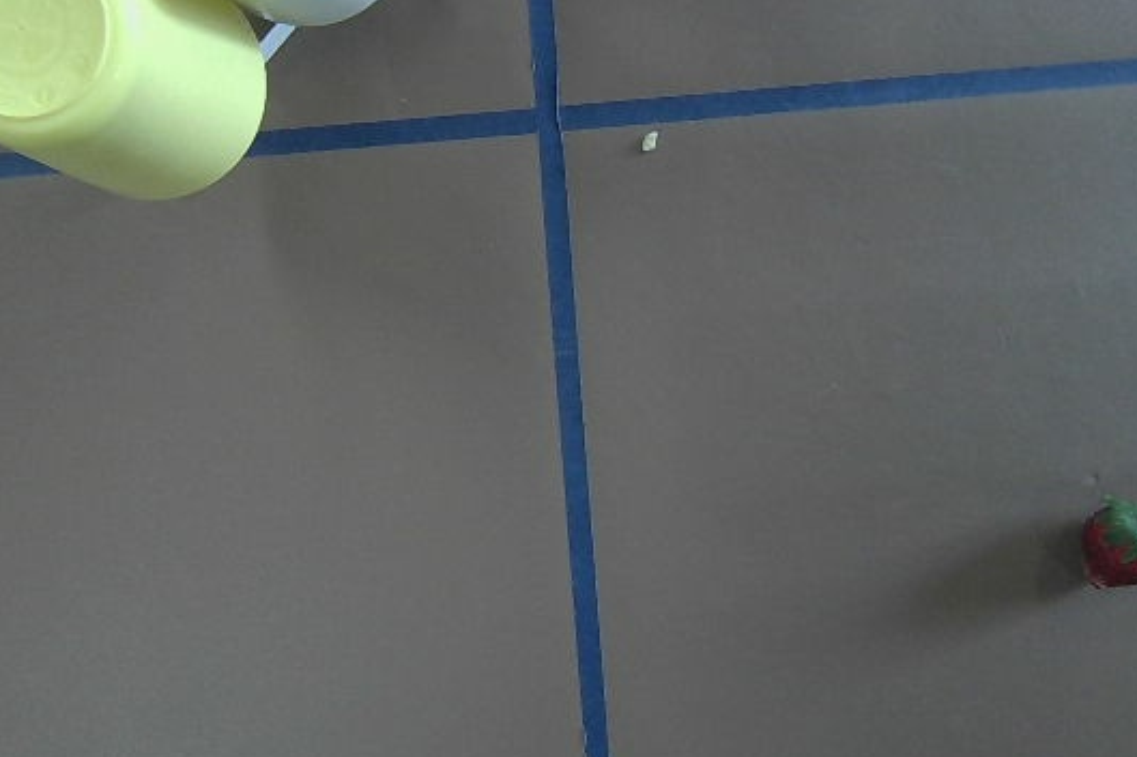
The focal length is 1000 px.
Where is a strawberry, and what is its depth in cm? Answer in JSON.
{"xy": [1129, 543], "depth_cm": 37.2}
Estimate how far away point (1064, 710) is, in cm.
40.5
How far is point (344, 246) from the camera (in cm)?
40.1
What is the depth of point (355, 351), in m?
0.404
